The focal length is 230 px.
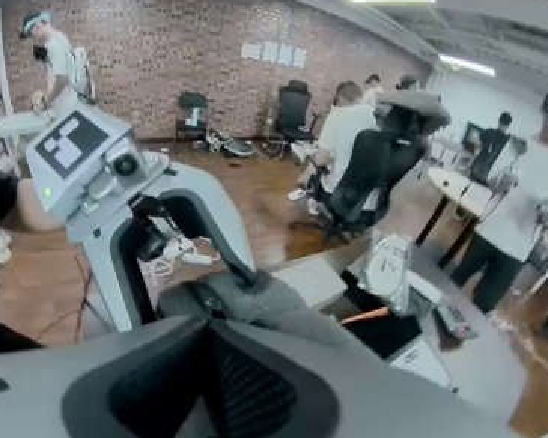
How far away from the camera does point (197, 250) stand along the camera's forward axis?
5.471ft

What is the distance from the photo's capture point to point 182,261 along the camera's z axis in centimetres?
152.3

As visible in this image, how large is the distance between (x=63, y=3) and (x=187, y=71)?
1.868 meters

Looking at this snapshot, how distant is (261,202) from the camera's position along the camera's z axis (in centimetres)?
238.0

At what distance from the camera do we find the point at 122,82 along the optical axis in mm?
2182

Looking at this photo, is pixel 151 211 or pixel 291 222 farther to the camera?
pixel 291 222

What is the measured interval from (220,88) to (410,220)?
10.320 feet

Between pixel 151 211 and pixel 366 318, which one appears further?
pixel 366 318

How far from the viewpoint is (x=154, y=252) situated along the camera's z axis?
0.649ft

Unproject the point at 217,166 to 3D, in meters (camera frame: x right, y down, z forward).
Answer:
(-0.705, -0.677, 2.791)

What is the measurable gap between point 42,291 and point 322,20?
15.847 ft

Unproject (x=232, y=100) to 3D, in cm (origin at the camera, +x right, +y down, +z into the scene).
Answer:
(-56.5, -182.9, 317.8)

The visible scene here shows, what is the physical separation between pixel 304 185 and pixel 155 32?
2.735m

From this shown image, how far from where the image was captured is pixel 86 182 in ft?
0.417

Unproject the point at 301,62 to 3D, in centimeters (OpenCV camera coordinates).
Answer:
(57.7, -249.5, 328.9)

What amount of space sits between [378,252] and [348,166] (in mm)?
868

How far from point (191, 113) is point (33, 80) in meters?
2.192

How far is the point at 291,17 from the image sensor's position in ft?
9.049

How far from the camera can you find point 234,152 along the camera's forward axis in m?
3.115

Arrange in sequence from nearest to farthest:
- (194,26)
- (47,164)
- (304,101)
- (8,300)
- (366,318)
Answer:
1. (47,164)
2. (366,318)
3. (8,300)
4. (194,26)
5. (304,101)

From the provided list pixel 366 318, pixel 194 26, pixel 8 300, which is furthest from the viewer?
pixel 194 26

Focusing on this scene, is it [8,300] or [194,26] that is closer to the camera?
[8,300]

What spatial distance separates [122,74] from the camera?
83.71 inches
